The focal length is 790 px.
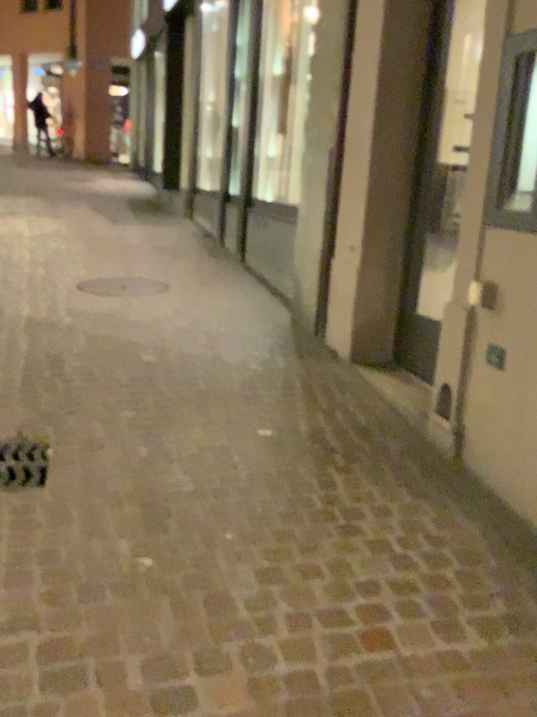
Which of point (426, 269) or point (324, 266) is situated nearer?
point (426, 269)

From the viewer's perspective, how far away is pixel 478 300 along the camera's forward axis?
307cm

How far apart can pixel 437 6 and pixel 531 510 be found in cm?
278

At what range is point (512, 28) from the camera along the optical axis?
2815mm

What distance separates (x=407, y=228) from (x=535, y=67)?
1716 millimetres

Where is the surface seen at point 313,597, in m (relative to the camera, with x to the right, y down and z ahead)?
(0.13, 0.67, 2.19)

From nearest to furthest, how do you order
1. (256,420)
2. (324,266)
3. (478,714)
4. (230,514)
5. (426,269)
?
(478,714), (230,514), (256,420), (426,269), (324,266)

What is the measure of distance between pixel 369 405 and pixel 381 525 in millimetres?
1165

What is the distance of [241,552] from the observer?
239 centimetres

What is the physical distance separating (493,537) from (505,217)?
1.15m

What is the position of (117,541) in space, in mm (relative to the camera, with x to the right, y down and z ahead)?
(-467, 566, 2421)

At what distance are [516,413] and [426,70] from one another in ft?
7.33

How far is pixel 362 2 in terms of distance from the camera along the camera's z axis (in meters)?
4.20

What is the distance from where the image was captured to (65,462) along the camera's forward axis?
2.95 metres

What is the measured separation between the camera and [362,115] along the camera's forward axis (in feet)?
13.9

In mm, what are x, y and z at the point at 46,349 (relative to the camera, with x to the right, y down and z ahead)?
(-1212, -50, 4281)

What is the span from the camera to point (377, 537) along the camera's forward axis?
252cm

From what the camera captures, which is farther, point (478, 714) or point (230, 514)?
point (230, 514)

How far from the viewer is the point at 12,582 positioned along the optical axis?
218 cm

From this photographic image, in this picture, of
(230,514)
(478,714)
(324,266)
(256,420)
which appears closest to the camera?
(478,714)

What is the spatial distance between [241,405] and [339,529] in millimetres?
1158

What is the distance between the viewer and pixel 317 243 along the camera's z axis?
4.98 meters
